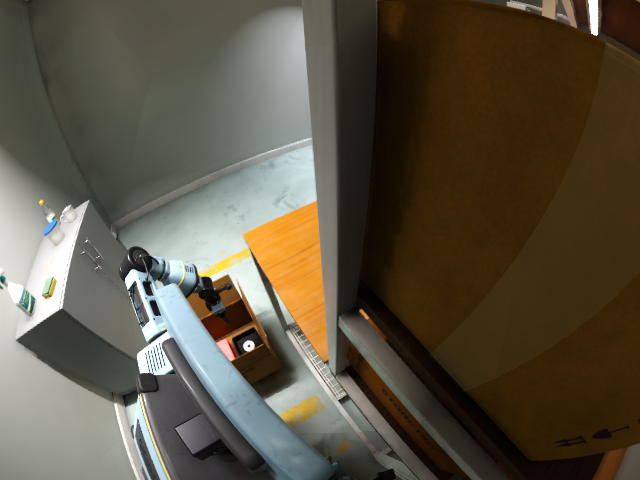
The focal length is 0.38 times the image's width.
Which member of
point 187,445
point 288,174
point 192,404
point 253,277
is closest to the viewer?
point 187,445

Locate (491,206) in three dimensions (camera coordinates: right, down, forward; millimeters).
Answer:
(76, -15, 90)

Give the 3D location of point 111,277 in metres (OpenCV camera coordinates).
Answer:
(-1.260, 0.227, 1.101)

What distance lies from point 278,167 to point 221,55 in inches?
57.41

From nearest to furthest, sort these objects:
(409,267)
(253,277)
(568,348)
(568,348), (409,267), (253,277)

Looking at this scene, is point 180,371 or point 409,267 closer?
point 409,267

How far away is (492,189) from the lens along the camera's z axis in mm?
86

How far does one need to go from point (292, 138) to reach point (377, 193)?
310.4cm

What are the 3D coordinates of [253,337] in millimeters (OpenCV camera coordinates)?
(-410, 601, 1399)

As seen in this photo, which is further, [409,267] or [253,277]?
[253,277]

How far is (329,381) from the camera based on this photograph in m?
1.13

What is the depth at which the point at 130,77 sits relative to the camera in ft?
4.76

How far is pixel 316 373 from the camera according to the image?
1167mm

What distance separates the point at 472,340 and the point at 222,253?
78.01 inches

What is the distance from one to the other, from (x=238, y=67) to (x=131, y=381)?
2.87m

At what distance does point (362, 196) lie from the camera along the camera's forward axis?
146 mm

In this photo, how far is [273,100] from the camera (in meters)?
2.49

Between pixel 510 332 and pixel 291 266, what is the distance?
0.62 meters

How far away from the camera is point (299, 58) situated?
2292 millimetres

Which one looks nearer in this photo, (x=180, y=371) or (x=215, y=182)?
(x=180, y=371)

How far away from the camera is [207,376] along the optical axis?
0.20 meters

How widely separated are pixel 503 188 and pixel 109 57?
110.27 inches

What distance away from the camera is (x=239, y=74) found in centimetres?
208.3
